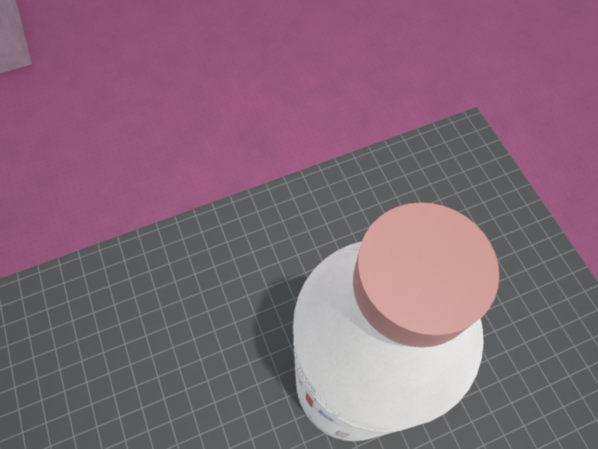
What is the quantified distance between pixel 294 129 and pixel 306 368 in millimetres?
996

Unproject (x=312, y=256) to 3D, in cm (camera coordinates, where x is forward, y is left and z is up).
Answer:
(30.7, -0.8, -1.9)

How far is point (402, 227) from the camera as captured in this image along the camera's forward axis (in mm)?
113

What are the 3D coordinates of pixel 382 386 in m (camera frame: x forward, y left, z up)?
(0.134, -0.022, -0.043)

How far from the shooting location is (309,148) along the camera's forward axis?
1095mm

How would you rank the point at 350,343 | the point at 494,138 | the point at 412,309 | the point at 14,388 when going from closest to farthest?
the point at 412,309, the point at 350,343, the point at 14,388, the point at 494,138

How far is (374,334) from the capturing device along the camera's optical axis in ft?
0.407

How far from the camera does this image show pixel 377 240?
0.111 m

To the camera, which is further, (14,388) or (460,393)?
(14,388)

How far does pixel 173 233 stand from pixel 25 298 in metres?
0.092

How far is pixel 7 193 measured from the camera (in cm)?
105.2

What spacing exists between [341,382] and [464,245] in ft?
0.182

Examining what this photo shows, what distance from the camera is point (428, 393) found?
137mm

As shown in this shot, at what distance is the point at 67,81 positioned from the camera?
46.21 inches

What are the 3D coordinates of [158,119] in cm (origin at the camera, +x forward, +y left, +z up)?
(112.8, 31.3, 23.3)

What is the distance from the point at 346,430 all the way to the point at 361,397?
0.202ft

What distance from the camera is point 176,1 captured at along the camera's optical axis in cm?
127.8

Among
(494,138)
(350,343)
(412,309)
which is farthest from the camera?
(494,138)

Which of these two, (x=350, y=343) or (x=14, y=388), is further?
(x=14, y=388)

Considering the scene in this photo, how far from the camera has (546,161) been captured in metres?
1.080

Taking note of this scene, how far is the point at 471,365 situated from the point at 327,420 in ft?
0.236

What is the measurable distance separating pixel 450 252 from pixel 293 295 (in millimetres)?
193
